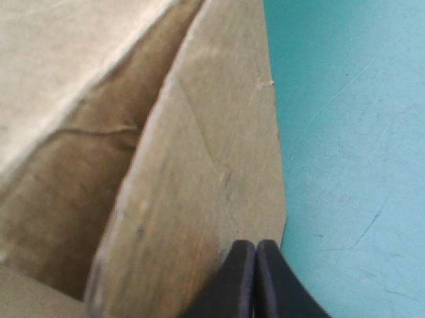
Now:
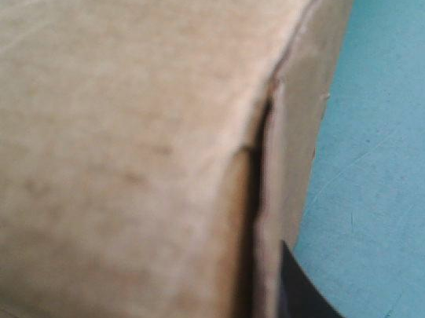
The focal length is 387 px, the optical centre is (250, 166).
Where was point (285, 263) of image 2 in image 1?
on the gripper
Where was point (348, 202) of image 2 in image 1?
[334, 129]
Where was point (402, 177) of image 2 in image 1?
[380, 100]
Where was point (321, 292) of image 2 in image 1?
[318, 205]
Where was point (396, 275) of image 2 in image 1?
[382, 181]
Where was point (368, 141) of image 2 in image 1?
[347, 75]
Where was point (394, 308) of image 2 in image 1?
[383, 209]
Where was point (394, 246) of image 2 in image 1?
[378, 158]
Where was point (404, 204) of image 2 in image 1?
[384, 122]
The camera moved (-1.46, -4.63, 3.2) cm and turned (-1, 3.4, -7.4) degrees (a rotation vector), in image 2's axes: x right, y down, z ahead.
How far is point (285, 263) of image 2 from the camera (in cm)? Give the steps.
Match in image 1: it moves with the camera, so can't triangulate
Depth by eye ≈ 10.2 cm
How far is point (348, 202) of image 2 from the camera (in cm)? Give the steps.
Match in image 1: (334, 129)
Lens distortion: small
Corrected for the turn = (334, 129) rotated by (1, -3.4, 7.4) degrees = (315, 132)
Parallax in y = 132 − 202 = -70 px
Pixels from centre = 132 − 166 = -34 px
Depth = (focal length × move down − pixels from centre × move ahead) ÷ parallax = (387 × (-4.63) − (-34) × 3.2) ÷ (-70) = (-1791.81 − (-108.8)) ÷ (-70) = -1683.01 ÷ (-70) = 24.0 cm
